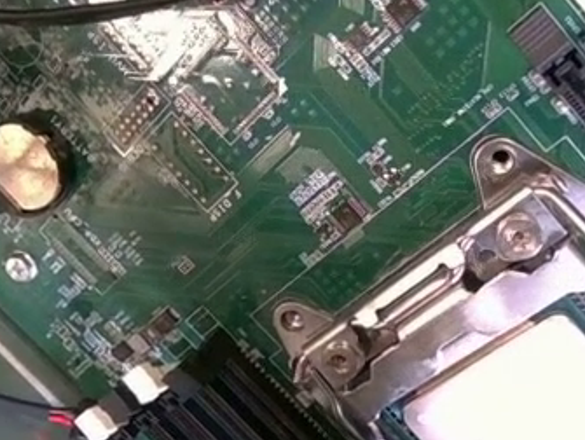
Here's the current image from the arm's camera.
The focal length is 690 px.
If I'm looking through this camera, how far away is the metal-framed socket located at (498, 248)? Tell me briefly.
That's 5.2 in.
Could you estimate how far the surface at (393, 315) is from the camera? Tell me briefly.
I'd say 5.6 in.
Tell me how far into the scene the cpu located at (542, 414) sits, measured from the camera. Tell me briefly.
Looks like 5.4 in.
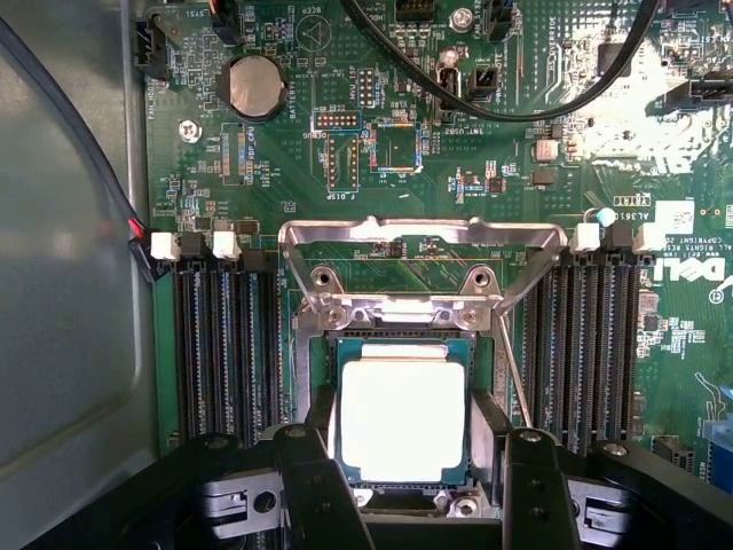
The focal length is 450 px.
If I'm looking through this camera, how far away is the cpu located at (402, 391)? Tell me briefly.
That's 6.1 in.
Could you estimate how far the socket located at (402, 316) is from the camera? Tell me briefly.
I'd say 6.1 in.
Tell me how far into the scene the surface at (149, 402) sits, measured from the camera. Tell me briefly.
Looks like 6.6 in.
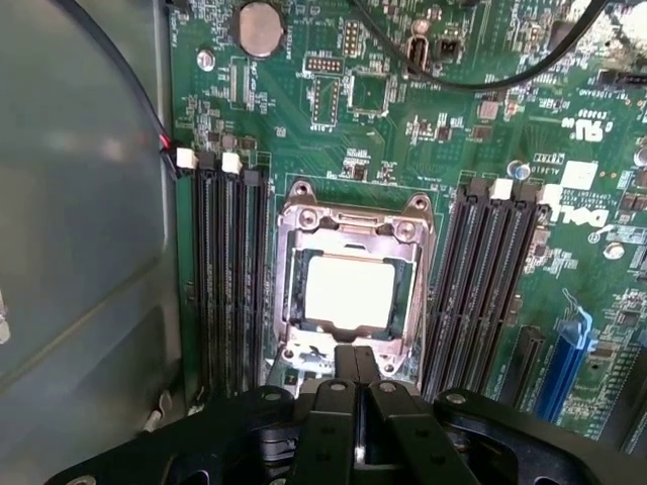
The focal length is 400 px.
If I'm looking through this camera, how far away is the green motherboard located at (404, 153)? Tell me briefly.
That's 7.1 in.
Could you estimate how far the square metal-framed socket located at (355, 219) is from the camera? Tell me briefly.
I'd say 7.4 in.
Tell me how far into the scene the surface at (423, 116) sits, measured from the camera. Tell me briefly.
Looks like 6.9 in.
